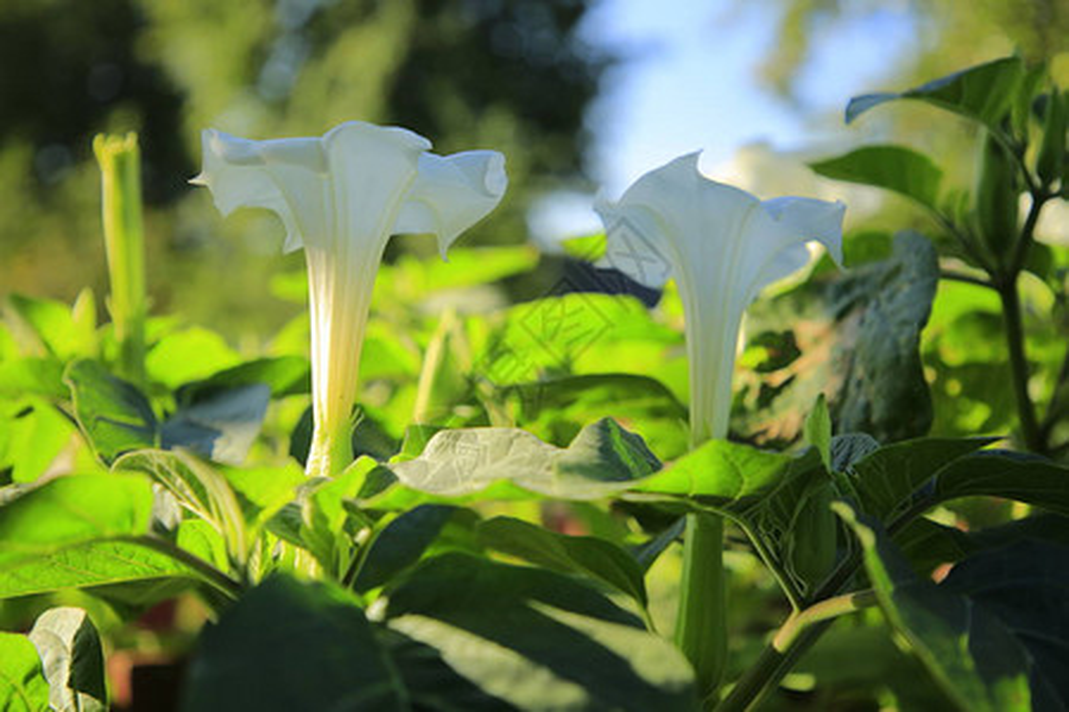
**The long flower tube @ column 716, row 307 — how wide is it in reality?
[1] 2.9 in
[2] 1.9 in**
1

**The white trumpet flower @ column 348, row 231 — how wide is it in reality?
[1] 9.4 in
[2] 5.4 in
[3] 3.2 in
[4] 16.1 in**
3

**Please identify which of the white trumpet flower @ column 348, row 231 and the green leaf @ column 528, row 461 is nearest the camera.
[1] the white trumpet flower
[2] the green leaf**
2

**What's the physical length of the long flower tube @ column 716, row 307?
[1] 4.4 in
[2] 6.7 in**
2

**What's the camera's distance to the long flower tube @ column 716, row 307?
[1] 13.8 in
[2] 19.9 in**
2

